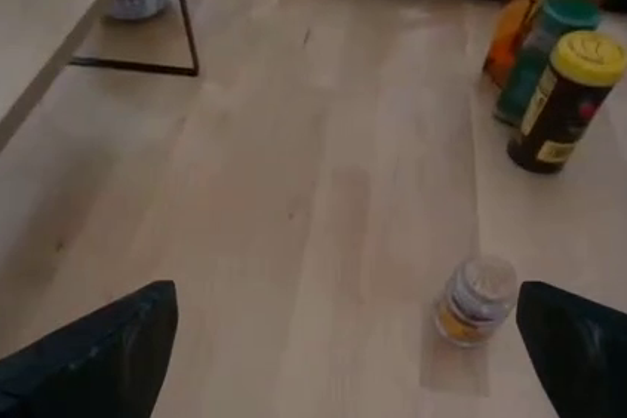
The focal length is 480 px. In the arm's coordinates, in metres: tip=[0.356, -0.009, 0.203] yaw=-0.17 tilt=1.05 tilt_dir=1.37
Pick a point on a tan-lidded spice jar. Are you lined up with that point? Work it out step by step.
Tan-lidded spice jar: pixel (476, 303)
Where the gripper would land if lowered vertically: below the picture
Gap right in the picture ≈ 0.095 m
Gap up in the picture ≈ 0.088 m
Picture right, in the arm's axes = (cos(yaw), sin(yaw)) = (cos(-0.17), sin(-0.17)) = (0.986, -0.169)
Picture up, in the arm's axes = (-sin(yaw), cos(yaw)) = (0.169, 0.986)
Move = gap right × picture right + gap up × picture up = 0.095 × (0.986, -0.169) + 0.088 × (0.169, 0.986) = (0.109, 0.071) m
Goal = tip + move = (0.356, -0.009) + (0.109, 0.071) = (0.465, 0.062) m
Distance to move = √(0.109² + 0.071²) = 0.130 m
Lined up (within 0.02 m)? 0.130 ≥ 0.02, so no
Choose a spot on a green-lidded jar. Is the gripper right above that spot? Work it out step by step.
Green-lidded jar: pixel (568, 14)
Where the gripper would land if lowered vertically: below the picture
Gap right in the picture ≈ 0.194 m
Gap up in the picture ≈ 0.300 m
Picture right, in the arm's axes = (cos(yaw), sin(yaw)) = (cos(-0.17), sin(-0.17)) = (0.986, -0.169)
Picture up, in the arm's axes = (-sin(yaw), cos(yaw)) = (0.169, 0.986)
Move = gap right × picture right + gap up × picture up = 0.194 × (0.986, -0.169) + 0.300 × (0.169, 0.986) = (0.242, 0.263) m
Goal = tip + move = (0.356, -0.009) + (0.242, 0.263) = (0.598, 0.254) m
Distance to move = √(0.242² + 0.263²) = 0.357 m
Lined up (within 0.02 m)? 0.357 ≥ 0.02, so no
